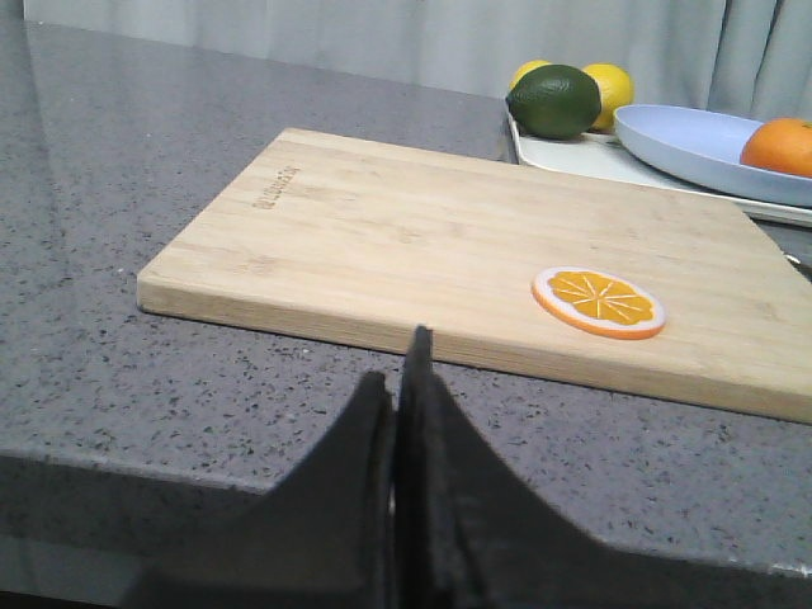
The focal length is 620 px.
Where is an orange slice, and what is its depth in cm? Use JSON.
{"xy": [599, 303], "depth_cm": 27.6}
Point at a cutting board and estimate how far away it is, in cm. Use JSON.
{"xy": [343, 240], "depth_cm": 30.7}
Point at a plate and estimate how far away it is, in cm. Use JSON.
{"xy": [712, 133], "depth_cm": 64.5}
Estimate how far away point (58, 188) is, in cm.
35.3
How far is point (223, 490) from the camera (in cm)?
18.7
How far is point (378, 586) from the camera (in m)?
0.07
